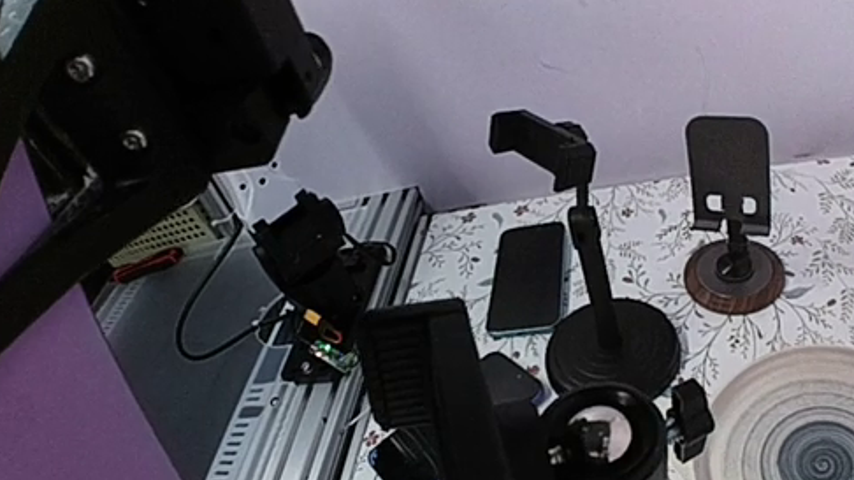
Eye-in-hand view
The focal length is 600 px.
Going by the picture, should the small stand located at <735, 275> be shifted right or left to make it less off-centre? Left
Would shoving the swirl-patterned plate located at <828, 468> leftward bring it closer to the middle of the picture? Yes
